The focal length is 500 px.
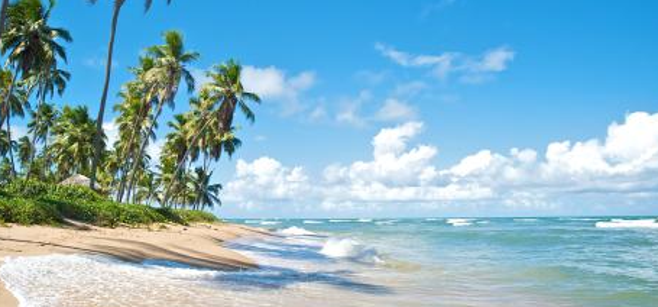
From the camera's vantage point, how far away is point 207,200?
5733 cm

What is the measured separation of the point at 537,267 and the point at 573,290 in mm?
5442

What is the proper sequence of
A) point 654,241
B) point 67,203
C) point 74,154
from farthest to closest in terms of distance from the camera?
1. point 74,154
2. point 654,241
3. point 67,203

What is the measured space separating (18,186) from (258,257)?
1346 cm

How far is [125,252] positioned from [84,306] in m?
5.34

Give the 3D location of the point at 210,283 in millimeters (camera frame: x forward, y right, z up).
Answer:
(8603, -2075, -2257)

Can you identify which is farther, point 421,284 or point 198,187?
point 198,187

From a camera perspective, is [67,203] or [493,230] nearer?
[67,203]

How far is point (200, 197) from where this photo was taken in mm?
54721

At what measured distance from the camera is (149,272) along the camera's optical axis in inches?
335

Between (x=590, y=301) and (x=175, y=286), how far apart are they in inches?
345

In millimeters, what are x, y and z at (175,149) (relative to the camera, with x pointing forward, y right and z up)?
(46268, -14486, 337)

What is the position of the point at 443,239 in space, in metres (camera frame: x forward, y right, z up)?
(36.56, 8.16, -6.20)

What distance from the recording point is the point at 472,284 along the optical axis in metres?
13.1

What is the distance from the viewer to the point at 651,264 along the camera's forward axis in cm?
1906

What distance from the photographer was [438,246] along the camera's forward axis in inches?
1121

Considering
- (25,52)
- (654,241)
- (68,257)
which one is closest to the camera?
(68,257)

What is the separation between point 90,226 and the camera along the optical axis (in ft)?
52.4

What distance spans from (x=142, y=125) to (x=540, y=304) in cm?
3371

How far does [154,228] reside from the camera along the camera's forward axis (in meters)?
21.3

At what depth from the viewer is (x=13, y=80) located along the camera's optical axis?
2448 centimetres

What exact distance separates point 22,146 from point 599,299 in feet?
204

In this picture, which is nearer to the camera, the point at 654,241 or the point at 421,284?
the point at 421,284
